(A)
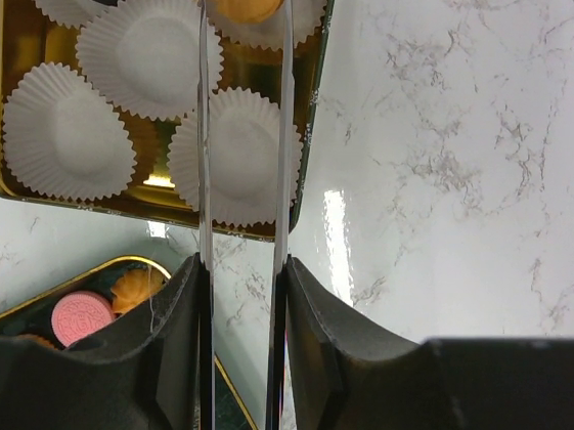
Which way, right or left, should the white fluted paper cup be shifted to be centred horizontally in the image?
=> right
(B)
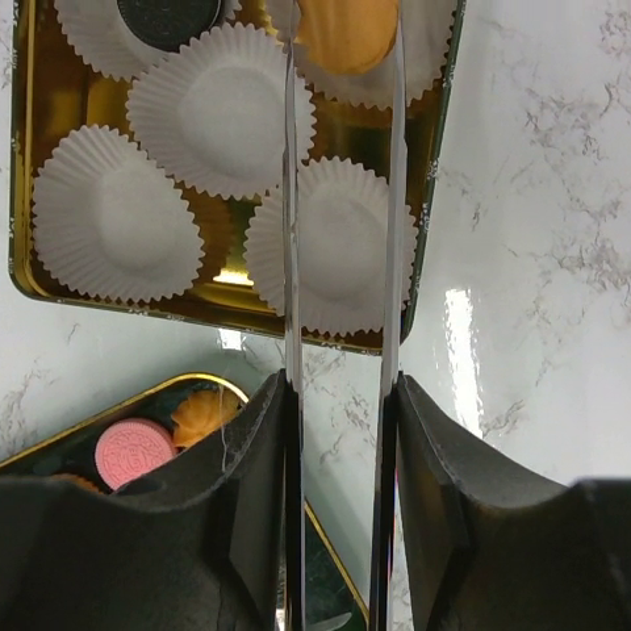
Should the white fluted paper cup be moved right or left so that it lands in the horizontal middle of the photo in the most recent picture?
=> right
